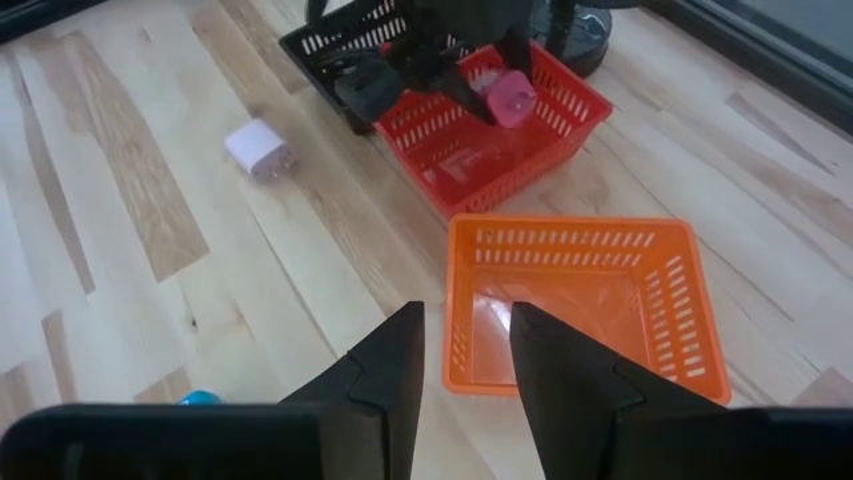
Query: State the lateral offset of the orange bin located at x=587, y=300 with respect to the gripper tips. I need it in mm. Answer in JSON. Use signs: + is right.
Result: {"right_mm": 104}
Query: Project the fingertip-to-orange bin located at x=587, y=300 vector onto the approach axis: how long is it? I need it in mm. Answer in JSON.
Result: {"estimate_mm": 184}
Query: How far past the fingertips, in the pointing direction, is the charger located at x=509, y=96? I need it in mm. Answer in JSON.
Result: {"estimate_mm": 240}
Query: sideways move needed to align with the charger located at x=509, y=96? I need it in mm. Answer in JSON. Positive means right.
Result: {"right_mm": 49}
